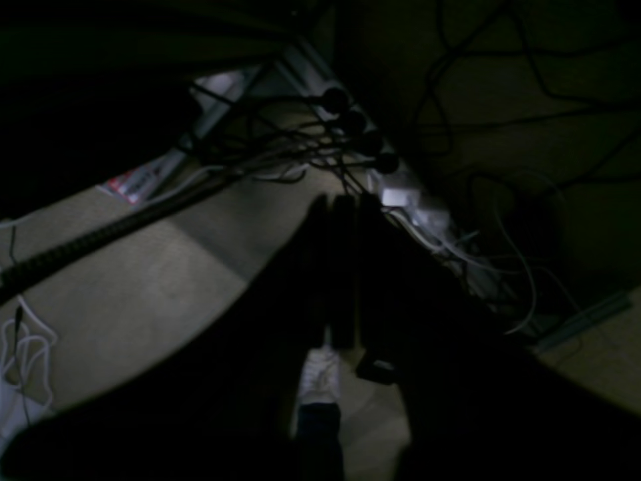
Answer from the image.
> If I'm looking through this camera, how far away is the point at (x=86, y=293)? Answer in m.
0.861 m
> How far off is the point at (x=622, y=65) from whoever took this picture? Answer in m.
0.597 m
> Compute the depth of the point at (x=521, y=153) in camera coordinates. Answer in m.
0.676 m
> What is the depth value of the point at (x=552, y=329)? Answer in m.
0.727 m
